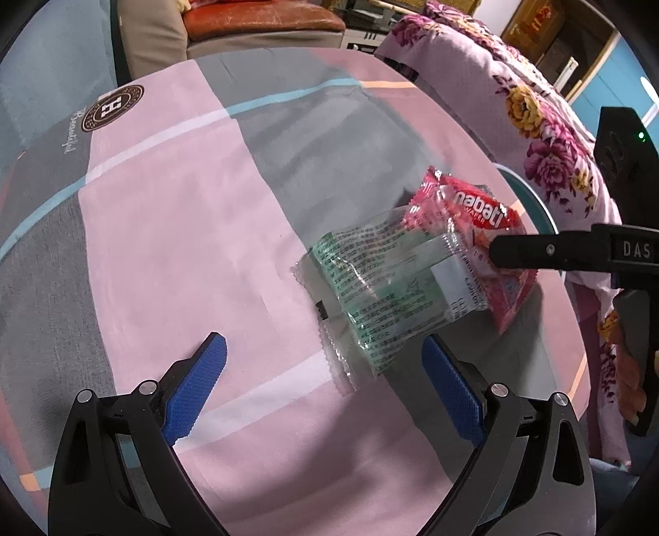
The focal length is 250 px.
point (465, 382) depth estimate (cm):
7.2
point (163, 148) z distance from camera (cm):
14.9
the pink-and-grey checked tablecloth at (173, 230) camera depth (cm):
13.0
